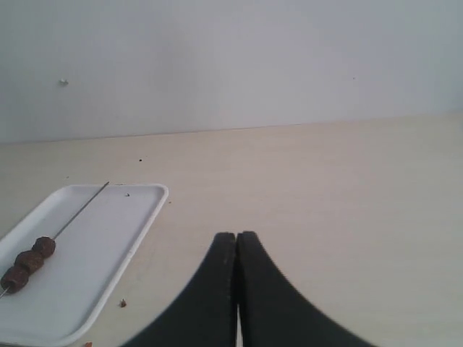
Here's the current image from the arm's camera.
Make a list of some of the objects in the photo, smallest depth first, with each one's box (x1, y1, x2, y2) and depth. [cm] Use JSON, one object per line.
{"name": "white tray", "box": [0, 184, 169, 347], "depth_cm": 36.4}
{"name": "brown meatball skewer", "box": [0, 236, 56, 294], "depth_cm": 39.1}

